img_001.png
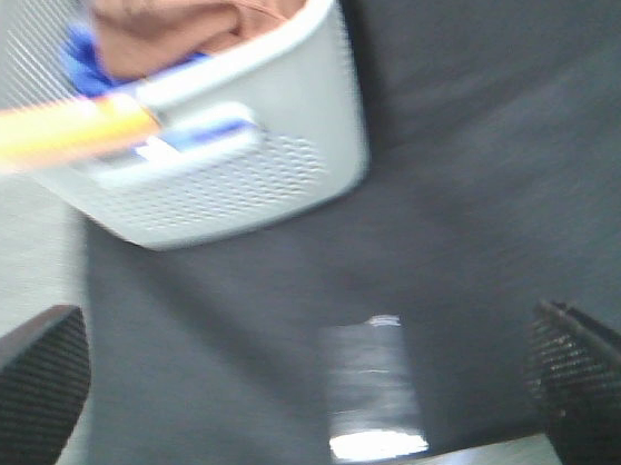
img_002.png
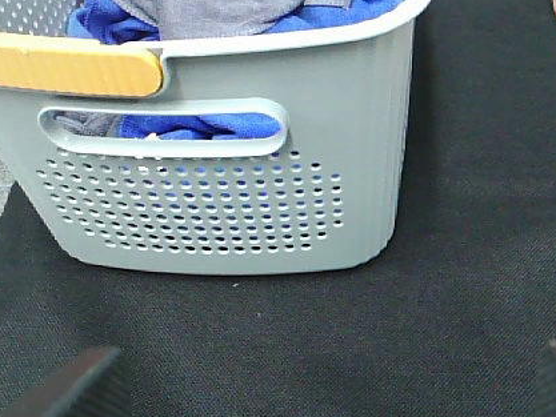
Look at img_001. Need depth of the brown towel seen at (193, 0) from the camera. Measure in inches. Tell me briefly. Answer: About 16.8 in.
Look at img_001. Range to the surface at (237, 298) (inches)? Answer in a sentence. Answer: It's 17.5 in away.
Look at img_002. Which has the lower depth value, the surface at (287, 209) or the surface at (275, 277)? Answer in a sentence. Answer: The surface at (287, 209) is the nearer one.
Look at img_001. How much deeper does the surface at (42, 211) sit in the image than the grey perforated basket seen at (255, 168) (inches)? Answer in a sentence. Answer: The surface at (42, 211) is farther by 6.4 in.
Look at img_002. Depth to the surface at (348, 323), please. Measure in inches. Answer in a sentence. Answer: It's roughly 15.8 in from the lens.
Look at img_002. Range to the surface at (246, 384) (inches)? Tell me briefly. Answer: Close to 15.1 in.
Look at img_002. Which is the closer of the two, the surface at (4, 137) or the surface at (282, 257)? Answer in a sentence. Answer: It looks like the surface at (4, 137) is nearer.
